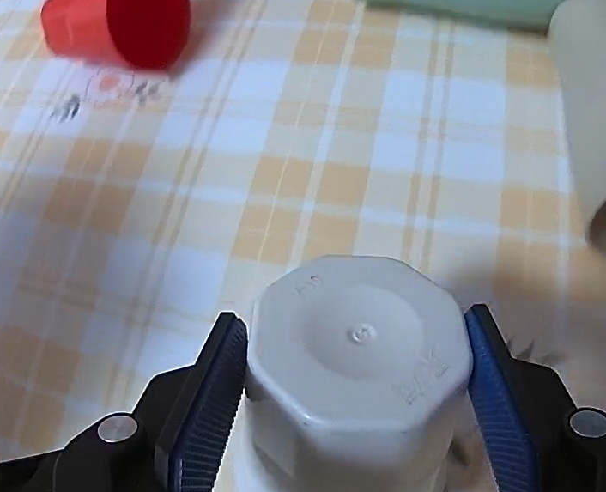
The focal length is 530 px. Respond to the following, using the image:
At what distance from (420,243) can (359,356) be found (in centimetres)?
10.9

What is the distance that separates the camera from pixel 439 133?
0.735ft

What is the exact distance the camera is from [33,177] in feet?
0.843

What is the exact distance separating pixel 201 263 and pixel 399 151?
0.097 metres

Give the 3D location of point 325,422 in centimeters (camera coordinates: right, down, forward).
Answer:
(0.4, 3.3, 9.5)

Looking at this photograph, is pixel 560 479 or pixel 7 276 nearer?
pixel 560 479

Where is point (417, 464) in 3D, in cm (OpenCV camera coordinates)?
(2.3, 4.7, 10.5)

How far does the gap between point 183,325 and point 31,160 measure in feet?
0.451

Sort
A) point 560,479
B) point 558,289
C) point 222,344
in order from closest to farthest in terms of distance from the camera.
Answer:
point 560,479, point 222,344, point 558,289

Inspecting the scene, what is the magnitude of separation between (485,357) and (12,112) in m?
0.299

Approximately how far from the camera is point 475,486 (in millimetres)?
167

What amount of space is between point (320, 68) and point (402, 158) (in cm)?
6.7

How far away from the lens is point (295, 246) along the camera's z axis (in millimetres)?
215

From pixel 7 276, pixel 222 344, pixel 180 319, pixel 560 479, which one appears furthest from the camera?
pixel 7 276

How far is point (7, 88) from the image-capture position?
0.292 metres

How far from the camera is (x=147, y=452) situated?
77 millimetres

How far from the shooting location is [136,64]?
0.811 ft

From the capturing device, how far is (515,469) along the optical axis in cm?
7.4

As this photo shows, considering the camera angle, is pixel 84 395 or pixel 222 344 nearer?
pixel 222 344

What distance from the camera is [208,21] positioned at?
0.279 meters

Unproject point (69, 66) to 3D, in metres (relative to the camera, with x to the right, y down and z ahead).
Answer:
(-0.143, -0.105, 0.287)

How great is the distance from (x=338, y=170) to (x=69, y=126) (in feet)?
0.500
